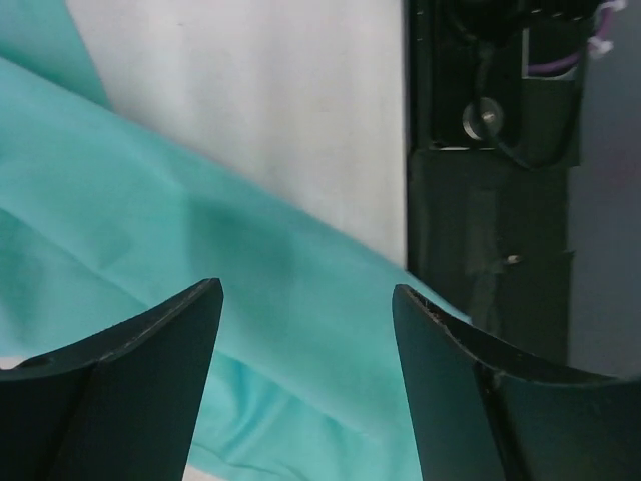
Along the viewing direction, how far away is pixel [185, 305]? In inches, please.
5 inches
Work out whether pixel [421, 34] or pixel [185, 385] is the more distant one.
Pixel [421, 34]
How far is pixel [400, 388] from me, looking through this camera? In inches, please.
11 inches
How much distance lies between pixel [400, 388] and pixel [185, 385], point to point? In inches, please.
8 inches
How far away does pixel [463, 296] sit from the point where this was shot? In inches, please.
12 inches
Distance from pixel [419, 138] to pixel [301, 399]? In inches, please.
8 inches
